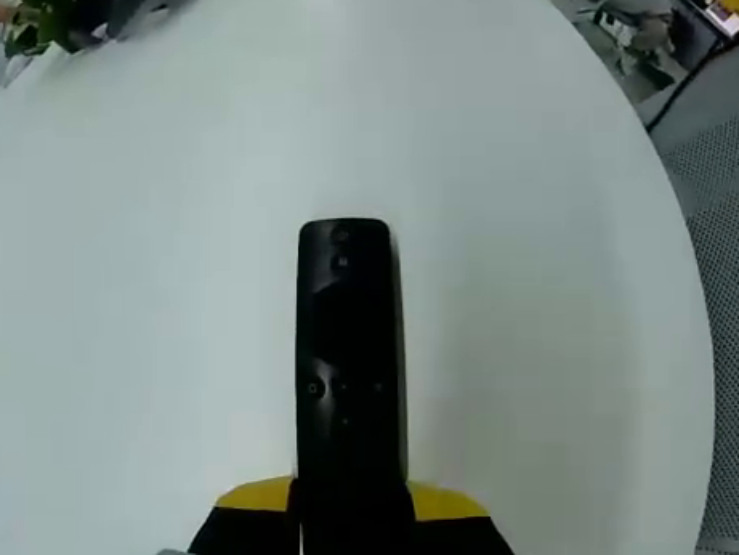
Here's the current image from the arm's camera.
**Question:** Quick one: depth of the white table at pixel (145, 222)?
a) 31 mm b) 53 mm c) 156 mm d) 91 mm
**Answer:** c) 156 mm

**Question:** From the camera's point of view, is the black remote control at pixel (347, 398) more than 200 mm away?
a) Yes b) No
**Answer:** b) No

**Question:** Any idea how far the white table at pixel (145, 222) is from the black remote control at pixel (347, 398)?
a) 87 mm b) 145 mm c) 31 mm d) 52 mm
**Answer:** b) 145 mm

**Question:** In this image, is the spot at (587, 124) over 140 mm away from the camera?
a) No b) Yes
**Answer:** b) Yes

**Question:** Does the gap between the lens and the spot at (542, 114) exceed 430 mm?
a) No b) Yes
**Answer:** a) No

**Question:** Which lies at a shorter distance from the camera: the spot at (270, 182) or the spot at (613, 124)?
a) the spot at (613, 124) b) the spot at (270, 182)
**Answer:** b) the spot at (270, 182)

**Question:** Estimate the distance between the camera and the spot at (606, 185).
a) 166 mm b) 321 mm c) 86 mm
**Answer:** a) 166 mm

